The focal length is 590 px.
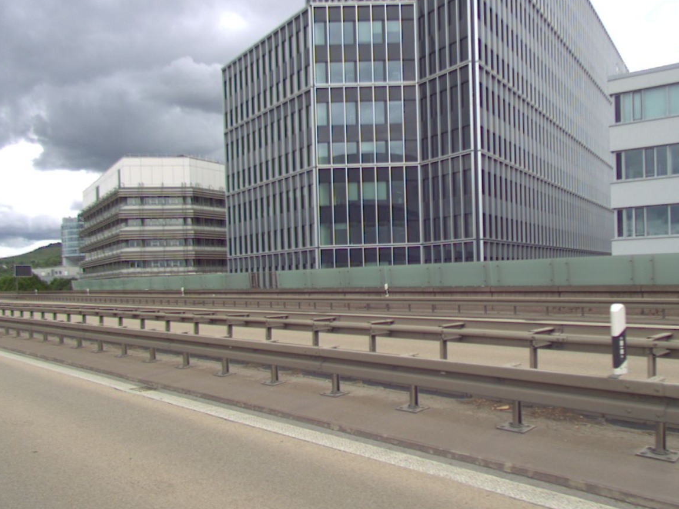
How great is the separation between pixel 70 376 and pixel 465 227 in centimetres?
4989

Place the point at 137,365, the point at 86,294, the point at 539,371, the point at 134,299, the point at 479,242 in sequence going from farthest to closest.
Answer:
1. the point at 86,294
2. the point at 479,242
3. the point at 134,299
4. the point at 137,365
5. the point at 539,371

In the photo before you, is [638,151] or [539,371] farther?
[638,151]

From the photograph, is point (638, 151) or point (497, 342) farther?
point (638, 151)

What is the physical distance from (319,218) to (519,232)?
74.7 feet

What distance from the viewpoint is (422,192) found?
6271cm

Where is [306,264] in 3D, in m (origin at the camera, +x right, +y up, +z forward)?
(-3.57, -1.03, 65.31)

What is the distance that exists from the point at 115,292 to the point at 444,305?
142 ft

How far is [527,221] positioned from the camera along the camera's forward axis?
68535 mm

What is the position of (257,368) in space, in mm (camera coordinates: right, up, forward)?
(-1341, -1842, 9721)

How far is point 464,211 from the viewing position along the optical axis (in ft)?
189

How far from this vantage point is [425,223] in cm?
6230

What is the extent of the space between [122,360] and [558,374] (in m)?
8.64

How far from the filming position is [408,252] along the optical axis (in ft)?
206

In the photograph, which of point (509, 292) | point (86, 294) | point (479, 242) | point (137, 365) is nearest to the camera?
point (137, 365)

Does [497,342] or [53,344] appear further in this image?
[53,344]

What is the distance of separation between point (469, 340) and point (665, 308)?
41.7 feet

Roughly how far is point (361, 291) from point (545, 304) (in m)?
10.7

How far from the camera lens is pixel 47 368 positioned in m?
12.0

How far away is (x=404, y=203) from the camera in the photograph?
62.7m

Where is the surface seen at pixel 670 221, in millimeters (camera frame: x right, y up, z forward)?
(23792, 2283, 40952)

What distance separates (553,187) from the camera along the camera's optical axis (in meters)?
78.1

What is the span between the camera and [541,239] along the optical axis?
72.4m
